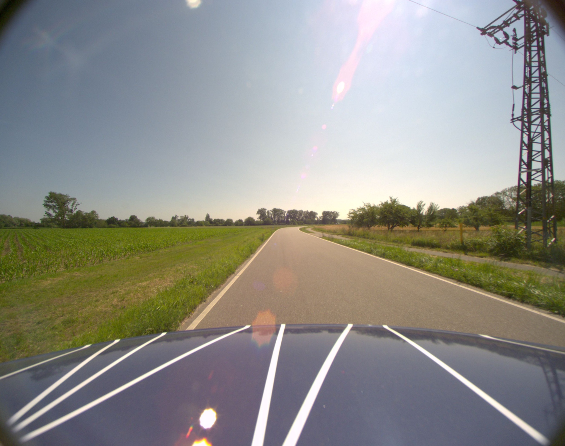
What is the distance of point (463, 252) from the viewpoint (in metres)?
12.0

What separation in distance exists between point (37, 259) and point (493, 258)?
2602 centimetres

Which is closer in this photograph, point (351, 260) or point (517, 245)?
point (351, 260)

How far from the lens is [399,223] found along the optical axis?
36.3 m

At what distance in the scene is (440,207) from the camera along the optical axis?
30.8 metres

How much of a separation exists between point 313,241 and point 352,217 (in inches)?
711

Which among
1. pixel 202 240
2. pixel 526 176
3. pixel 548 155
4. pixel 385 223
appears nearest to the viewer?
pixel 548 155

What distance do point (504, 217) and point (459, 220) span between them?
5483 mm

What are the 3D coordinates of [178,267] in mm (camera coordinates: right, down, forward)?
(-6042, 2418, 11396)

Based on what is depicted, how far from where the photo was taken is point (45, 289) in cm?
736

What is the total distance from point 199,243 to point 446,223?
1451 inches

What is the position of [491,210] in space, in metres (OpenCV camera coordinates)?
(31.59, -2.28, 30.18)

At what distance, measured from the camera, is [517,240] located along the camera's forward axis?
9.91m

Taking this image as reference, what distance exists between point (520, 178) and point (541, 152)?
1.32m

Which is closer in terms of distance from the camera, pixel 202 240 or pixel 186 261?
pixel 186 261

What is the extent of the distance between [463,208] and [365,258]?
35.1 m

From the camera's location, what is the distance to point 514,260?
9.52m

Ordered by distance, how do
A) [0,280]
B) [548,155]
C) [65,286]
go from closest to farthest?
[65,286], [0,280], [548,155]

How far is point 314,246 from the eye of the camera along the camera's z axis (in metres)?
14.5

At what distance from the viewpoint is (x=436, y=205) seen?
32347 millimetres

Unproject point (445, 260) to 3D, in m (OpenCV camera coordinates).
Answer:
(8.08, 1.77, 9.92)

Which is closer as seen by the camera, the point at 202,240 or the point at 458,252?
the point at 458,252

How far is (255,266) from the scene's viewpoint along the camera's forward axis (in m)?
8.04
